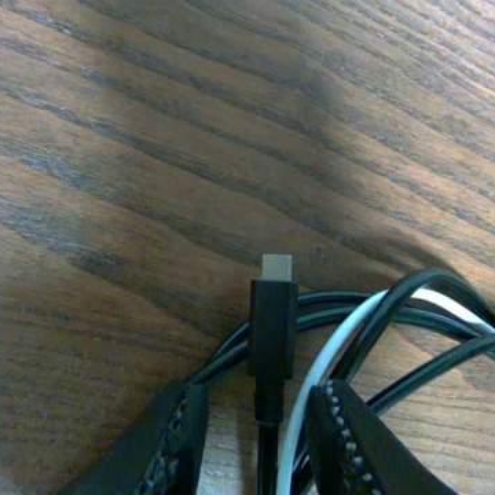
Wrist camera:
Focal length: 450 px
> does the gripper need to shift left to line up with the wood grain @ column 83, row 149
yes
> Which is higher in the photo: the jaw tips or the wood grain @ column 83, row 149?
the wood grain @ column 83, row 149
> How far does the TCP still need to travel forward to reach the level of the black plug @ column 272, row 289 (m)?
0.012m
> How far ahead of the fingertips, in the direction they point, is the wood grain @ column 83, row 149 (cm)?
3.5cm
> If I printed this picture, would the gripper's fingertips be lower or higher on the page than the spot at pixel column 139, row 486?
higher
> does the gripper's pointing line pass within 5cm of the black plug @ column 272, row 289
yes
